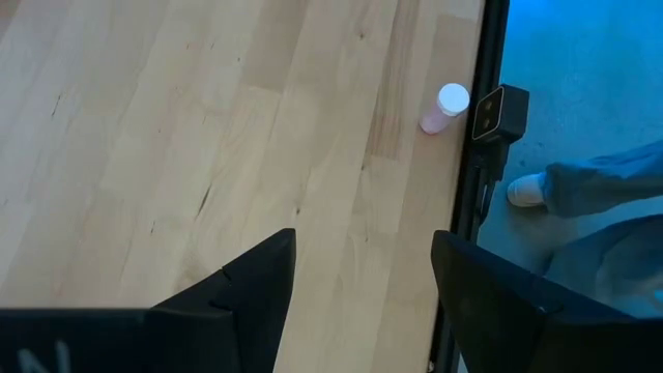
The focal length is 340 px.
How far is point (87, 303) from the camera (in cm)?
29.0
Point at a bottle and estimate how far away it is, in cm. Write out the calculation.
Location: (452, 103)
Endpoints: (435, 100), (453, 118)
Span in the image = sqrt((453 - 435)**2 + (118 - 100)**2) = 25 px
Physical span ~ 2.1 cm
Distance = focal length * physical span / span in the image = 340 * 2.1 / 25 = 28.6 cm
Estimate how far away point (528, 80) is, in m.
1.291
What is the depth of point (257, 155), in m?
0.325
